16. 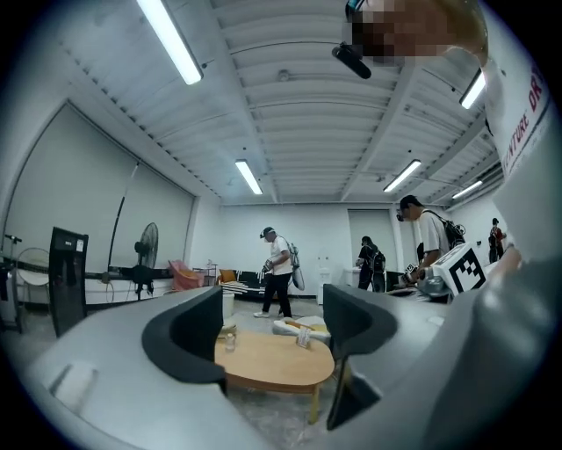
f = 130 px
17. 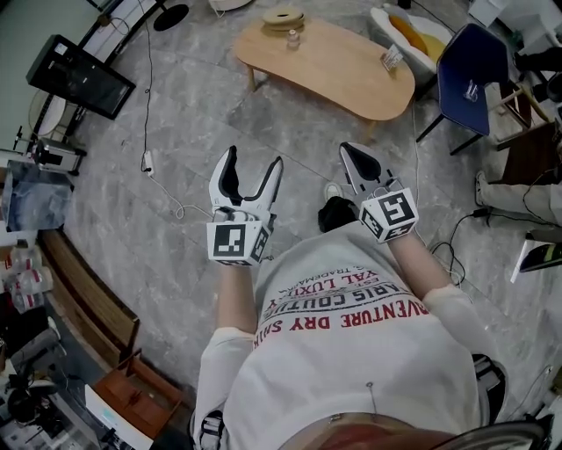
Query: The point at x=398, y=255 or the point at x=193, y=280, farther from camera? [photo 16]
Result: point at x=398, y=255
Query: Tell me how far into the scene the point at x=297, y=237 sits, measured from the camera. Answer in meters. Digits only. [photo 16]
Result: 3.84
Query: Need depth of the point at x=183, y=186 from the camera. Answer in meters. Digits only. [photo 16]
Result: 2.74
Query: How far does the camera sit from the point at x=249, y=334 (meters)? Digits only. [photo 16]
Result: 0.88
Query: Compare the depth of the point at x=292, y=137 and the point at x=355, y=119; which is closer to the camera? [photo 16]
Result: point at x=355, y=119
